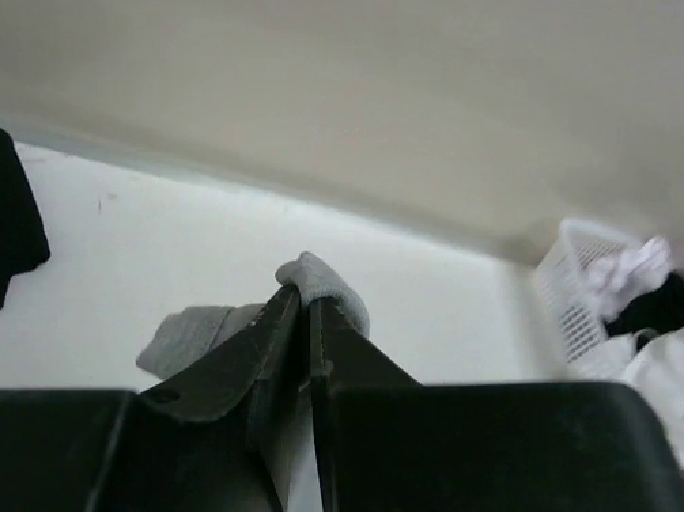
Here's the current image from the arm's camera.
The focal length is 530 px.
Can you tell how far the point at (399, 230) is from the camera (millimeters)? I'd estimate 770 mm.
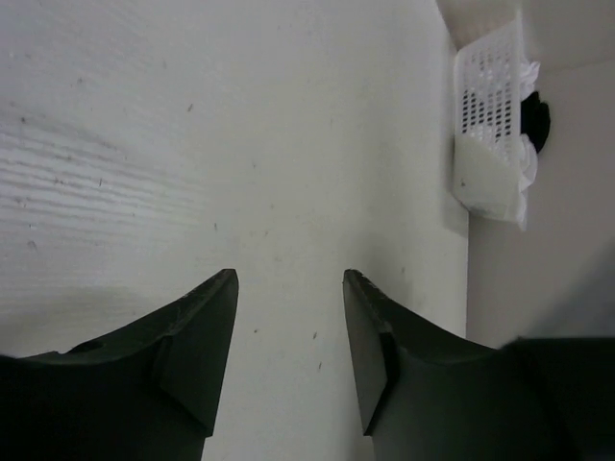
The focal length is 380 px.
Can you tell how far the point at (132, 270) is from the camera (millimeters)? I'd estimate 170 mm.
